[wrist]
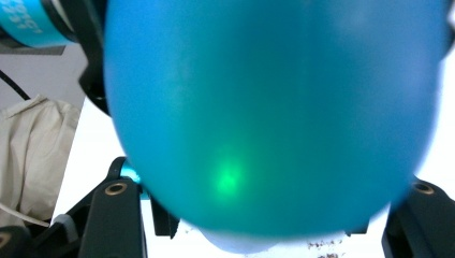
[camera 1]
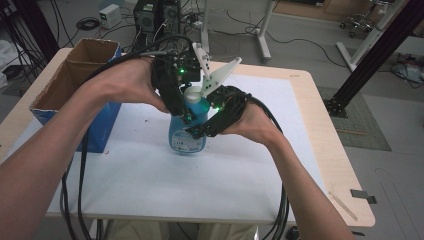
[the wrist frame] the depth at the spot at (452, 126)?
24.3 centimetres
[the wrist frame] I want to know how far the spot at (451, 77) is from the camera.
27.3 centimetres
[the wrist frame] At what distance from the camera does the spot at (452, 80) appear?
27.0 centimetres
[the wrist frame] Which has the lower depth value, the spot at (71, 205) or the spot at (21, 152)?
the spot at (71, 205)
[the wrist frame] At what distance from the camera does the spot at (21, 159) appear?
34.6 centimetres
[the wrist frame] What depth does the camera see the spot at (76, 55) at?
115.9 centimetres
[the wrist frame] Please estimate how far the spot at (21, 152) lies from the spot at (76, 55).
101.0 centimetres
